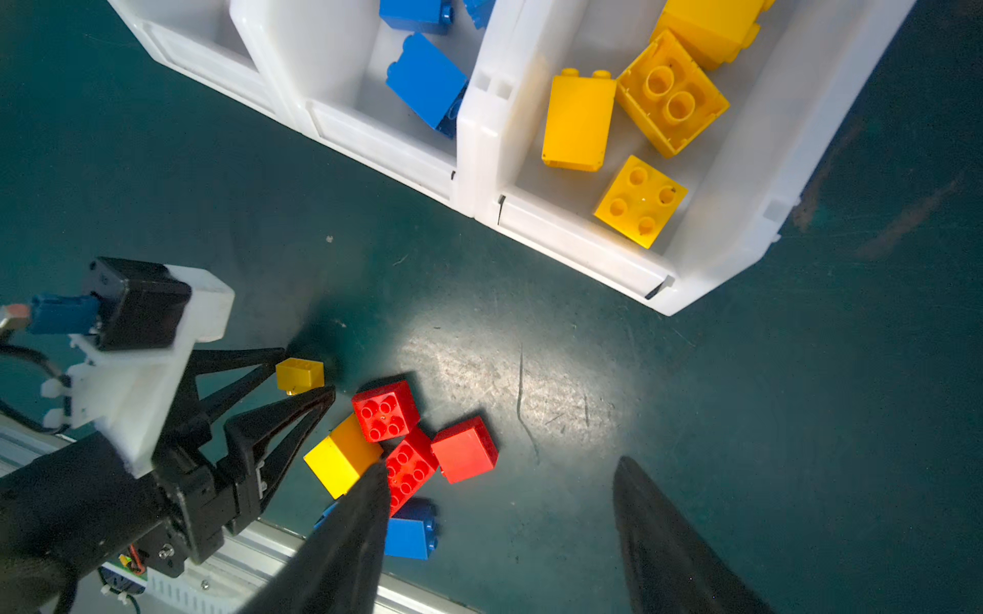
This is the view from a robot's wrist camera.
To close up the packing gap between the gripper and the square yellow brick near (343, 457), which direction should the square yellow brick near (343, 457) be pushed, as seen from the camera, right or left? Right.
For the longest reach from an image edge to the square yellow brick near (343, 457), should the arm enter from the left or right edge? Right.
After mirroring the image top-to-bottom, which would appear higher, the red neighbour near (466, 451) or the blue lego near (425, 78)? The red neighbour.
